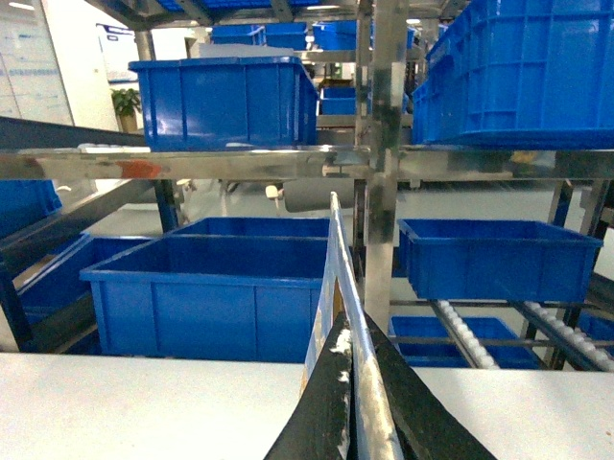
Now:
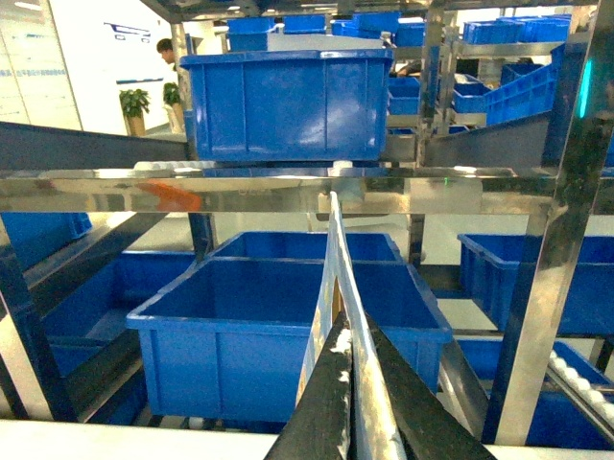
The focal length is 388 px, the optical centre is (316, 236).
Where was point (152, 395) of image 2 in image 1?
[102, 336]
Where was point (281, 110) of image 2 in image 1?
[212, 106]
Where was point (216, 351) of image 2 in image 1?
[151, 298]
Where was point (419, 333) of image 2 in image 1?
[309, 281]
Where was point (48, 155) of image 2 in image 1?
[18, 141]
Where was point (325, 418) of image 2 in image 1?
on the gripper
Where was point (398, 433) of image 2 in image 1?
on the gripper
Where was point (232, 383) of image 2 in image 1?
[166, 325]
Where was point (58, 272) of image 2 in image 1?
[28, 239]
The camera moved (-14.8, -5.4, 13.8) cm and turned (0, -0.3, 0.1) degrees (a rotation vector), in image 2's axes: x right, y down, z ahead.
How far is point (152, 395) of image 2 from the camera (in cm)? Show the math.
Same point in image 1: (102, 336)
Lens distortion: small
With the camera's turn undone = (102, 336) rotated by (0, 0.3, -0.1) degrees = (105, 336)
Disparity in y = 336 - 395 = -59 px
Pixels from centre = 336 - 236 = 100 px
Depth = (focal length · move down - pixels from centre · move ahead) / disparity = (388 · (-5.4) - 100 · 13.8) / (-59) = (-2095.2 - 1380) / (-59) = -3475.2 / (-59) = 58.9 cm
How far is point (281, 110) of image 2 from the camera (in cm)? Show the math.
Same point in image 1: (212, 106)
Lens distortion: small
With the camera's turn undone = (212, 106) rotated by (0, 0.3, -0.1) degrees = (214, 106)
Disparity in x = 214 - 281 = -67 px
Pixels from centre = 214 - 316 = -102 px
Depth = (focal length · move right - pixels from centre · move ahead) / disparity = (388 · (-14.8) - (-102) · 13.8) / (-67) = (-5742.4 - (-1407.6)) / (-67) = -4334.8 / (-67) = 64.7 cm
